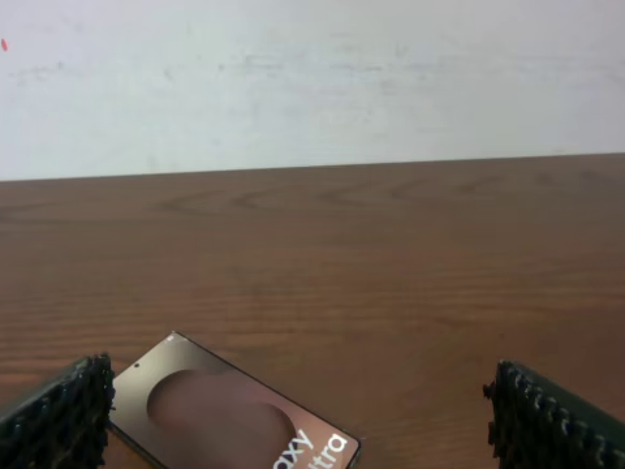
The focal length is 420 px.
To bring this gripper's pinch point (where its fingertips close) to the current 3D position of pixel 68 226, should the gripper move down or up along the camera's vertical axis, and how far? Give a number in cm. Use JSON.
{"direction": "up", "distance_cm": 4.3}

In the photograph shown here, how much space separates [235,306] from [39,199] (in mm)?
327

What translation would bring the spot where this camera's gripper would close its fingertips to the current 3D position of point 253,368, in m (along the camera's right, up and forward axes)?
(-0.042, -0.064, 0.215)

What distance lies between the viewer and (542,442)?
7.6 cm

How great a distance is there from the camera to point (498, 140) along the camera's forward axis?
69.3cm

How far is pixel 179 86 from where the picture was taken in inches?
21.49

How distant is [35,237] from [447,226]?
18.10 inches

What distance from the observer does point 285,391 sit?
0.966ft

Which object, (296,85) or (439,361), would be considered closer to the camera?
(439,361)

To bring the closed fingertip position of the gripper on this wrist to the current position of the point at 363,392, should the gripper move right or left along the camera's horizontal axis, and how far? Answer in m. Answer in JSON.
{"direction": "right", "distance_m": 0.037}

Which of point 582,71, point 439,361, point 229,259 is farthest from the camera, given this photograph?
point 582,71

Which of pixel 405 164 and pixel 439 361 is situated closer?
pixel 439 361

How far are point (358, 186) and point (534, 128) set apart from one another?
0.342 meters

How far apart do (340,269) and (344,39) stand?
0.325 m

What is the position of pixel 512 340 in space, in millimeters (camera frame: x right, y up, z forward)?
(164, -87, 344)

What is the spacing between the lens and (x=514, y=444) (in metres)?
0.085

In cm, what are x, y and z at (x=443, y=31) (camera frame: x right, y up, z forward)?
(18.1, 28.0, 58.3)

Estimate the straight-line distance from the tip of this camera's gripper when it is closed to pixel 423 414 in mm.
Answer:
220

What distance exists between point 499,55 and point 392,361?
1.685 feet

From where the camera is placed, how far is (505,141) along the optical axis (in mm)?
697

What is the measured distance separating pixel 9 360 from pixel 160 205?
0.819 ft

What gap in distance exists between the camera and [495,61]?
2.041ft

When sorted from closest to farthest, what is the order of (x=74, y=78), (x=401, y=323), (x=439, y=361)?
(x=439, y=361)
(x=401, y=323)
(x=74, y=78)

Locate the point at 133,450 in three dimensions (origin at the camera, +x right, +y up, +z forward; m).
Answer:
(-0.107, -0.129, 0.250)

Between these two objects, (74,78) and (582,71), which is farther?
(582,71)

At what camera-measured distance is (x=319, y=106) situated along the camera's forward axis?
1.963 feet

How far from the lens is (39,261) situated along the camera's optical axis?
41.2 cm
